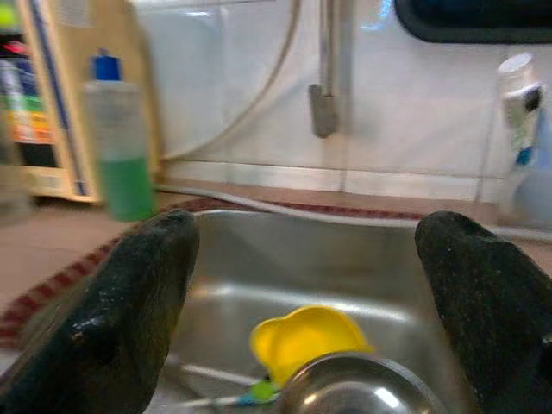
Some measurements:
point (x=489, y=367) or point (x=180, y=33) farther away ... Point (x=180, y=33).
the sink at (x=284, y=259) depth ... 0.502 m.
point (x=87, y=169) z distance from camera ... 0.434 m.
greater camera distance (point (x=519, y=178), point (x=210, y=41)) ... Point (x=210, y=41).
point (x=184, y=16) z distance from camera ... 0.518 m.
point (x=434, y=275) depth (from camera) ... 0.091 m.
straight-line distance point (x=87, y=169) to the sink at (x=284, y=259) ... 0.286 m.
